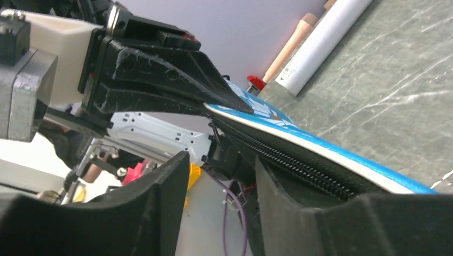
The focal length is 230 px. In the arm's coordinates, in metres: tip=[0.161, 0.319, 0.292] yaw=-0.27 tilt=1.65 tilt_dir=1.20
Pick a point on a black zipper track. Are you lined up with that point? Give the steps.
Black zipper track: pixel (310, 175)
Where the gripper would land if lowered straight down: (413, 255)
Offset right in the picture ≈ 0.047 m (as if seen from straight overhead; perspective puts the point's pixel left of the landing spot)
Offset up in the picture ≈ -0.034 m (as if seen from straight overhead; perspective puts the point's pixel above the landing spot)
Picture right, in the arm's axes = (cos(yaw), sin(yaw)) = (cos(-0.27), sin(-0.27)) = (0.964, -0.267)
Picture up, in the arm's axes = (-sin(yaw), cos(yaw)) = (0.267, 0.964)
Move = offset right * picture right + offset up * picture up = 0.047 * (0.964, -0.267) + (-0.034) * (0.267, 0.964) = (0.036, -0.045) m
Target = tip + move = (0.161, 0.319) + (0.036, -0.045) = (0.197, 0.274) m
Length of the move = sqrt(0.036^2 + (-0.045)^2) = 0.058 m
Lined up (within 0.02 m)? 0.058 >= 0.02, so no
